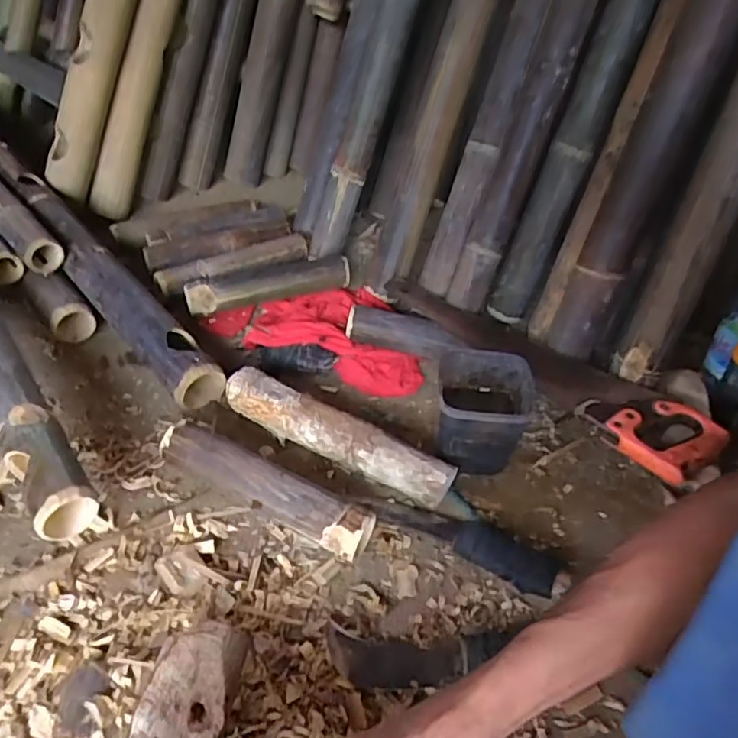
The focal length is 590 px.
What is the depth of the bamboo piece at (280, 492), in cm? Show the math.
Edges: (163, 438), (368, 542)
Real size ≈ 26.4 cm
Apparent size = √((368 - 163)² + (542 - 438)²) = 230 px
Distance = focal length × real size / apparent size = 590 × 26.4 / 230 = 67.7 cm
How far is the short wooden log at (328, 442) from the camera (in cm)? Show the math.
Edges: (226, 384), (448, 490)
Real size ≈ 30.7 cm
Apparent size = √((448 - 226)² + (490 - 384)²) = 246 px
Distance = focal length × real size / apparent size = 590 × 30.7 / 246 = 73.6 cm
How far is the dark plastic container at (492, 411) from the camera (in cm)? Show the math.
Edges: (484, 350), (484, 475)
Real size ≈ 15.9 cm
Apparent size = 475 - 350 = 125 px
Distance = focal length × real size / apparent size = 590 × 15.9 / 125 = 75.0 cm
